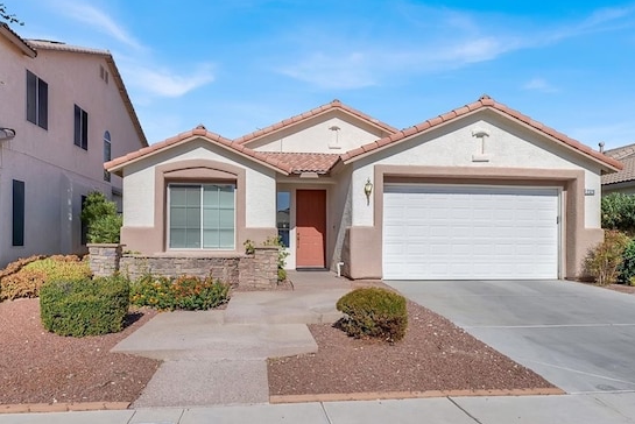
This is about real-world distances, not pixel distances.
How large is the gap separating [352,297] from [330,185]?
770cm

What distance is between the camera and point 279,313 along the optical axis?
24.6 feet

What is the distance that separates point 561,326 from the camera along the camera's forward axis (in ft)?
24.7

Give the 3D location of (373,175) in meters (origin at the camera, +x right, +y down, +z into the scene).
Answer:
(1.47, -0.96, 11.50)

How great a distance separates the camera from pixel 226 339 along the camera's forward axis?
6374 mm

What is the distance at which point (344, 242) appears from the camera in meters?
12.1

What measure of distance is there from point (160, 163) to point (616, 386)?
1004 cm

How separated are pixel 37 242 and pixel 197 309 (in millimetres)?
8286

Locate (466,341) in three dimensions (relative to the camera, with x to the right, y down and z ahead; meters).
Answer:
(2.21, 1.93, 6.47)

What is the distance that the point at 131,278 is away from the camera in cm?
984

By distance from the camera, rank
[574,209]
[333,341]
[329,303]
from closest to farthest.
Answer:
1. [333,341]
2. [329,303]
3. [574,209]

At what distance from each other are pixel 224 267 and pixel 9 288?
14.8ft

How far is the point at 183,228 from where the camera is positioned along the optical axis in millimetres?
11113

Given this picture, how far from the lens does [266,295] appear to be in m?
9.22

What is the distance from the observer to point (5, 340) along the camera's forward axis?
6.34 m

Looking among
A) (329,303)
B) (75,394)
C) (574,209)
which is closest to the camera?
(75,394)

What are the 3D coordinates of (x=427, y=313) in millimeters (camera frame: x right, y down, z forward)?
(2016, 1879, 8036)

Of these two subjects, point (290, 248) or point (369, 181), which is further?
point (290, 248)

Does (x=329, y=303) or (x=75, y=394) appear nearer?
(x=75, y=394)

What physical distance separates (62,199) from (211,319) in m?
10.7

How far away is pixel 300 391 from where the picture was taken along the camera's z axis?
4.68 meters

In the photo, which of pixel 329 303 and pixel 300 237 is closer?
pixel 329 303

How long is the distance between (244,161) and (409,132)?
4.38 m
